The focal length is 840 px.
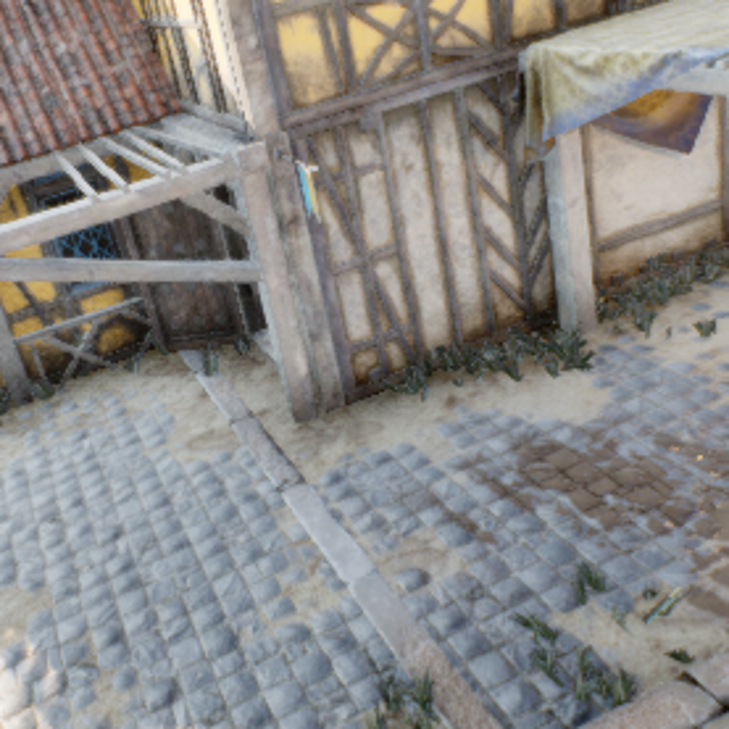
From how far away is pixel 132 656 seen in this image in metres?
6.29

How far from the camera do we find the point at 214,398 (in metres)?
9.46

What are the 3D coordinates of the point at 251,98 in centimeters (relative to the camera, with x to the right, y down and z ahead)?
(-103, -238, 723)

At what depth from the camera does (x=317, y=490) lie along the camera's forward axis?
25.4 ft

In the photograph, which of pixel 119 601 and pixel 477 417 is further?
pixel 477 417

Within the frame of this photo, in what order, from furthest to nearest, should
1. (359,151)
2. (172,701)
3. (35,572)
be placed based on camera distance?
(359,151) > (35,572) > (172,701)

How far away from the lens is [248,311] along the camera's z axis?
1035cm

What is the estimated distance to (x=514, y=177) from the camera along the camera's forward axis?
28.8 ft

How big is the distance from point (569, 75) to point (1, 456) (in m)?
7.06

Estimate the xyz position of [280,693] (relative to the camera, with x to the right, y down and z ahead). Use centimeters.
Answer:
(-61, 217, 586)

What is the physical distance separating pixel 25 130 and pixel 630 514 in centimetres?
731

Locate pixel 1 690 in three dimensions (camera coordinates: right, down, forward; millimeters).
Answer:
(-2719, 2397, 6160)

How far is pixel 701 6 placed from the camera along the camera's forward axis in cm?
787

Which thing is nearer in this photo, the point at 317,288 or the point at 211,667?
the point at 211,667

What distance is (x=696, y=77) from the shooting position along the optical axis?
6.64m

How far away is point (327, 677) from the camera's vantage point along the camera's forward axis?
19.4 feet

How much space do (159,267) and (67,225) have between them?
94cm

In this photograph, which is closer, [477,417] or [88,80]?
[477,417]

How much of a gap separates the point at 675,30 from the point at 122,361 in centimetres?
726

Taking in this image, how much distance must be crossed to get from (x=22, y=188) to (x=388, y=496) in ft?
18.5

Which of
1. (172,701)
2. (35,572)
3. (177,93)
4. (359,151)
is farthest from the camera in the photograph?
(177,93)

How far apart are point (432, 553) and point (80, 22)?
7.53 m

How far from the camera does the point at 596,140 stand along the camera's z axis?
9123 mm
